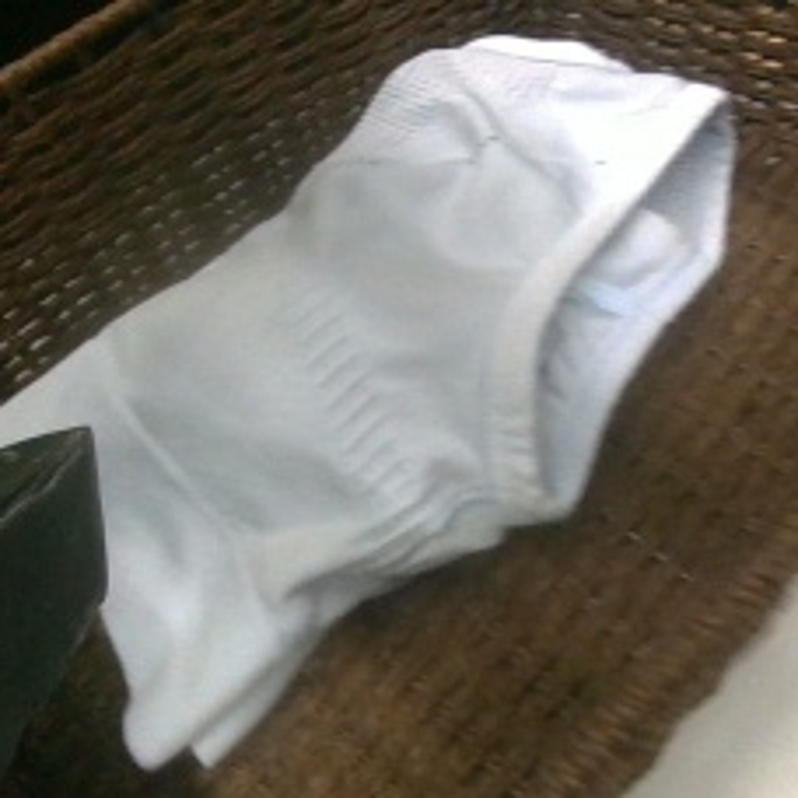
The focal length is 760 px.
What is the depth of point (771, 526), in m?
0.238
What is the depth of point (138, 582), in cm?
24.3
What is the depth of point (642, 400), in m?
0.269
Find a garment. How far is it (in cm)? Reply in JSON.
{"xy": [397, 383], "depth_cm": 22.0}
